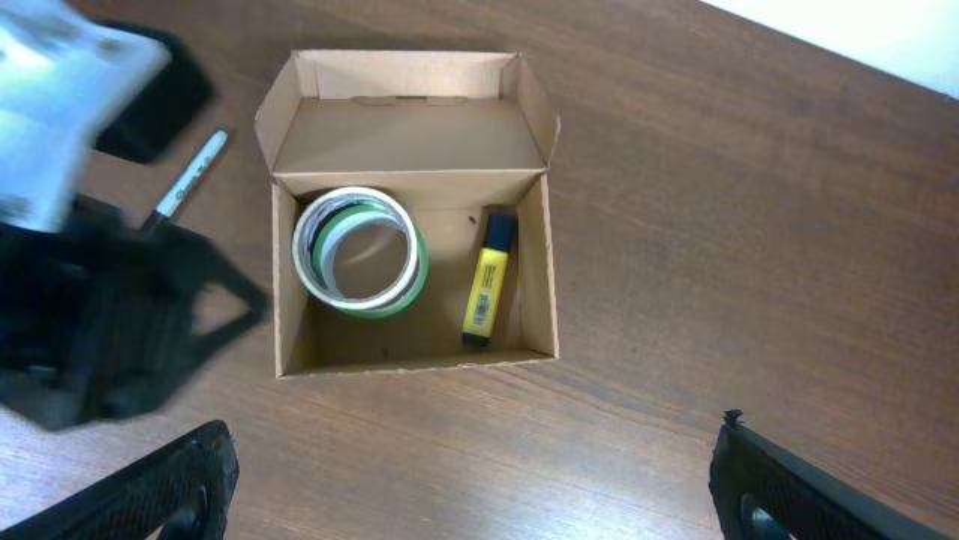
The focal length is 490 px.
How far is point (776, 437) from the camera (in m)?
0.460
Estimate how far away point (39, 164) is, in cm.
14.6
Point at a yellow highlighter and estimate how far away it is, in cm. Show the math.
Location: (501, 224)
Endpoints: (474, 344), (503, 214)
Apparent span = √((503 − 474)² + (344 − 214)²) = 133 px
Actual span ≈ 11.8 cm
Depth = focal length × actual span / apparent span = 490 × 11.8 / 133 = 43.5 cm
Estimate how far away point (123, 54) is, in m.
0.155
